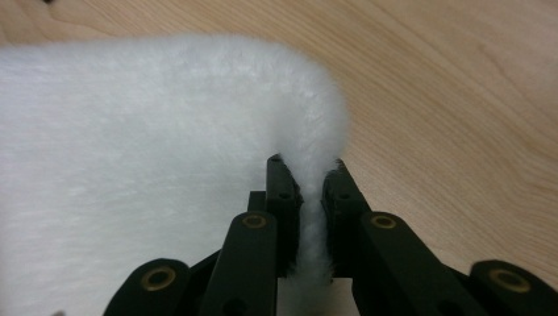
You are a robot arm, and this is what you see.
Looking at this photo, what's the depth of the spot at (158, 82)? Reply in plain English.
I'd estimate 4.4 in.
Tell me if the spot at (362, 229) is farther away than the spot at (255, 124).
Nope.
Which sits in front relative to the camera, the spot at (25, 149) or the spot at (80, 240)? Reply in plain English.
That's the spot at (80, 240).
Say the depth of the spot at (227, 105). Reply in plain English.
Estimated at 4.4 in.
